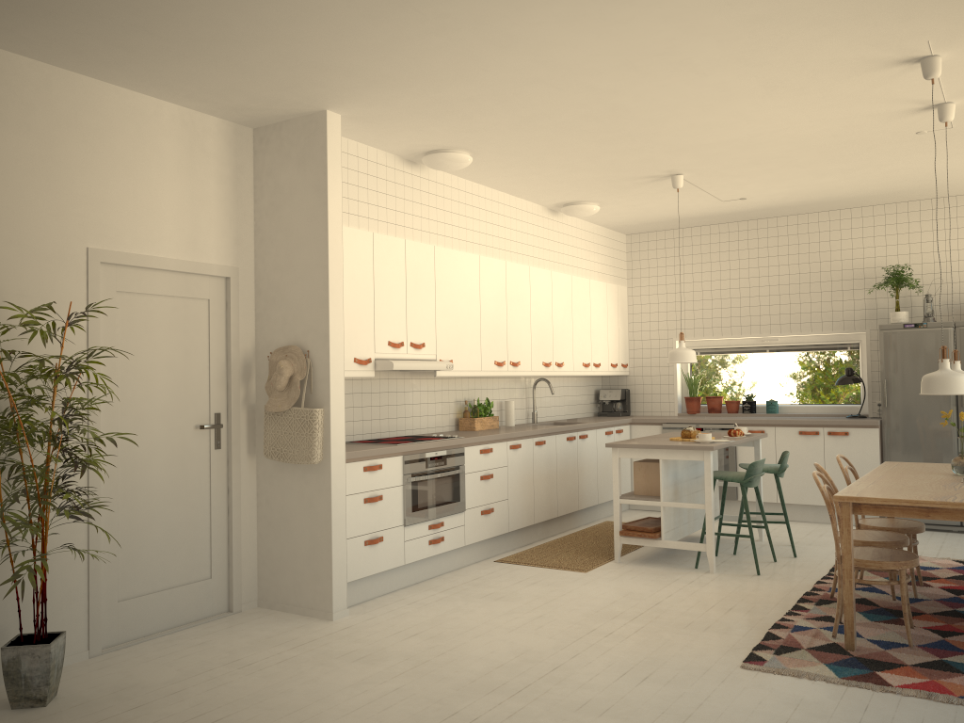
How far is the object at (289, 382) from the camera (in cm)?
483.8
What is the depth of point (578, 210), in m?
7.47
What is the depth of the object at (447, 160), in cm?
577.8
